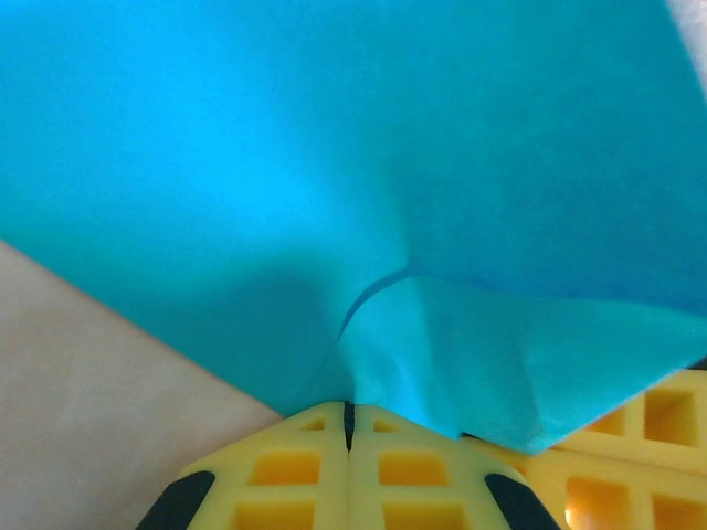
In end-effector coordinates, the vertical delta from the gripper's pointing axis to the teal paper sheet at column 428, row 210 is 3.9 centimetres up.
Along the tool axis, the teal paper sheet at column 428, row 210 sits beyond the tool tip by 2.9 centimetres.
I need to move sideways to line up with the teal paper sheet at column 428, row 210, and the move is 1.8 centimetres right.
